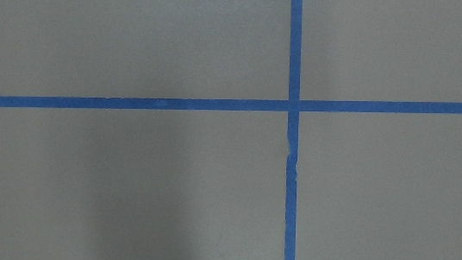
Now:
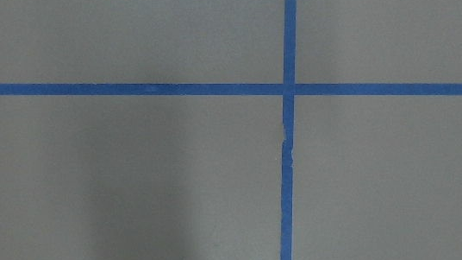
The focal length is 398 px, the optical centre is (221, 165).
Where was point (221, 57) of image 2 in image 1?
[229, 74]
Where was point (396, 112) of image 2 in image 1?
[396, 129]
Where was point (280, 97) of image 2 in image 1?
[285, 113]
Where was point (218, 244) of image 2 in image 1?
[223, 254]
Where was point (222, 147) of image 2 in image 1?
[229, 160]
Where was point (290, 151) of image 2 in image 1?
[295, 165]
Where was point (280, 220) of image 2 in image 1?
[284, 231]
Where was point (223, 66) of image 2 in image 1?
[231, 82]
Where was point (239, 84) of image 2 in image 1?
[246, 99]
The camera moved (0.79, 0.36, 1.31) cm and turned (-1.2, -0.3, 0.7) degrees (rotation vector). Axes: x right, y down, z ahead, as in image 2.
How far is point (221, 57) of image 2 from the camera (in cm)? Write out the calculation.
Same point in image 1: (229, 74)
Lens distortion: small
Without the rotation = (229, 74) rotated by (1.2, 0.3, -0.7) degrees = (230, 65)
Disparity in x = 230 - 221 = 9 px, too small to triangulate
Depth ≈ 34.8 cm
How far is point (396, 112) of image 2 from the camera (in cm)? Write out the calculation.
Same point in image 1: (396, 129)
Lens distortion: small
Without the rotation = (396, 129) rotated by (1.2, 0.3, -0.7) degrees = (398, 118)
Disparity in y = 118 - 112 = 6 px, too small to triangulate
Depth ≈ 34.8 cm
